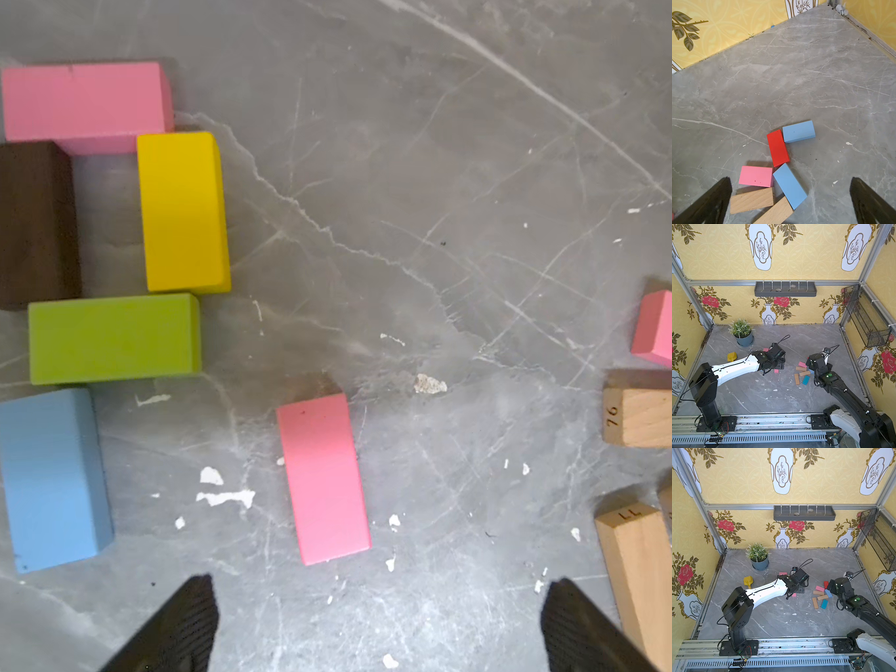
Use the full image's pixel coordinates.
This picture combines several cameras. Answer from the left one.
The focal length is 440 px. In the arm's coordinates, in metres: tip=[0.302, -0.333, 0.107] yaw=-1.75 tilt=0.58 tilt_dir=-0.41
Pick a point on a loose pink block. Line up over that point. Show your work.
Loose pink block: pixel (324, 476)
Going straight down, the gripper lands at: (341, 507)
Offset right in the picture ≈ -0.007 m
Offset up in the picture ≈ 0.011 m
Picture right, in the arm's axes = (cos(yaw), sin(yaw)) = (cos(-1.75), sin(-1.75)) = (-0.178, -0.984)
Picture up, in the arm's axes = (-sin(yaw), cos(yaw)) = (0.984, -0.178)
Move = offset right × picture right + offset up × picture up = -0.007 × (-0.178, -0.984) + 0.011 × (0.984, -0.178) = (0.012, 0.005) m
Goal = tip + move = (0.302, -0.333) + (0.012, 0.005) = (0.314, -0.328) m
Distance to move = √(0.012² + 0.005²) = 0.013 m
Lined up to begin with (within 0.02 m)? 0.013 < 0.02, so yes
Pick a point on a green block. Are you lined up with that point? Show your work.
Green block: pixel (113, 337)
Going straight down, the gripper lands at: (341, 507)
Offset right in the picture ≈ -0.089 m
Offset up in the picture ≈ 0.062 m
Picture right, in the arm's axes = (cos(yaw), sin(yaw)) = (cos(-1.75), sin(-1.75)) = (-0.178, -0.984)
Picture up, in the arm's axes = (-sin(yaw), cos(yaw)) = (0.984, -0.178)
Move = offset right × picture right + offset up × picture up = -0.089 × (-0.178, -0.984) + 0.062 × (0.984, -0.178) = (0.077, 0.077) m
Goal = tip + move = (0.302, -0.333) + (0.077, 0.077) = (0.379, -0.256) m
Distance to move = √(0.077² + 0.077²) = 0.109 m
Lined up (within 0.02 m)? 0.109 ≥ 0.02, so no
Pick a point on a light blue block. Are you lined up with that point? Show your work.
Light blue block: pixel (51, 476)
Going straight down, the gripper lands at: (341, 507)
Offset right in the picture ≈ -0.109 m
Offset up in the picture ≈ 0.013 m
Picture right, in the arm's axes = (cos(yaw), sin(yaw)) = (cos(-1.75), sin(-1.75)) = (-0.178, -0.984)
Picture up, in the arm's axes = (-sin(yaw), cos(yaw)) = (0.984, -0.178)
Move = offset right × picture right + offset up × picture up = -0.109 × (-0.178, -0.984) + 0.013 × (0.984, -0.178) = (0.032, 0.105) m
Goal = tip + move = (0.302, -0.333) + (0.032, 0.105) = (0.334, -0.228) m
Distance to move = √(0.032² + 0.105²) = 0.110 m
Lined up (within 0.02 m)? 0.110 ≥ 0.02, so no
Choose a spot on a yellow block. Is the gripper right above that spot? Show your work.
Yellow block: pixel (184, 211)
Going straight down, the gripper lands at: (341, 507)
Offset right in the picture ≈ -0.063 m
Offset up in the picture ≈ 0.111 m
Picture right, in the arm's axes = (cos(yaw), sin(yaw)) = (cos(-1.75), sin(-1.75)) = (-0.178, -0.984)
Picture up, in the arm's axes = (-sin(yaw), cos(yaw)) = (0.984, -0.178)
Move = offset right × picture right + offset up × picture up = -0.063 × (-0.178, -0.984) + 0.111 × (0.984, -0.178) = (0.120, 0.042) m
Goal = tip + move = (0.302, -0.333) + (0.120, 0.042) = (0.422, -0.291) m
Distance to move = √(0.120² + 0.042²) = 0.127 m
Lined up (within 0.02 m)? 0.127 ≥ 0.02, so no
